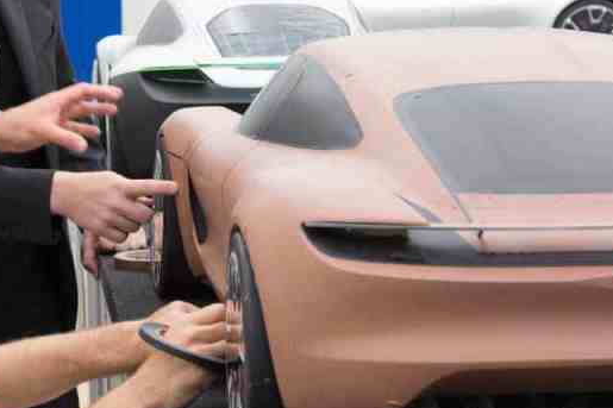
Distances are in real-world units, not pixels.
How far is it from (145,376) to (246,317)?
17 centimetres

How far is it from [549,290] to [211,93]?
1.64 m

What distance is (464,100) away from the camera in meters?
2.50

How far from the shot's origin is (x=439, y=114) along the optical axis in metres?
2.47

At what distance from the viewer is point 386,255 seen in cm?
225

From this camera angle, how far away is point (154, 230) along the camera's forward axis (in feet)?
10.7

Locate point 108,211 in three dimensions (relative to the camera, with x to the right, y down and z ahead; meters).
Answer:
(-0.32, 0.01, 3.05)

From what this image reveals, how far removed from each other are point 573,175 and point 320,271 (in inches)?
13.7

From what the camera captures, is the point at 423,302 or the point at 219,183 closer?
the point at 423,302

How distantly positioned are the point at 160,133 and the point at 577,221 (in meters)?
1.23

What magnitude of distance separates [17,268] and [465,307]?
1.29m

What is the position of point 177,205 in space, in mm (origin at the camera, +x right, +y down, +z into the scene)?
(-212, 2, 3068)

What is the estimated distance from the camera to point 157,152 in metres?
3.35

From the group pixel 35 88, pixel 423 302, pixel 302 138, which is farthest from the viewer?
pixel 35 88

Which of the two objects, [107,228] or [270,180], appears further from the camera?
[107,228]

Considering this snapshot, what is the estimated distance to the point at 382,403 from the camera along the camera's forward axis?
87.8 inches

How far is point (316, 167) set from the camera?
8.06 feet

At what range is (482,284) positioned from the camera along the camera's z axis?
2.20 meters

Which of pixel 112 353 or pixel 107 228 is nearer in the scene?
pixel 112 353

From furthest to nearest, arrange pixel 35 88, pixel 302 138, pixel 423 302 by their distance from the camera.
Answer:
pixel 35 88 → pixel 302 138 → pixel 423 302

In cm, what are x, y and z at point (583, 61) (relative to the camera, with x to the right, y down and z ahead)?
(38, -20, 261)

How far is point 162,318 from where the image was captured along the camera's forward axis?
2.58 m

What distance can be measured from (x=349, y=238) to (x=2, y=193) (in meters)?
0.95
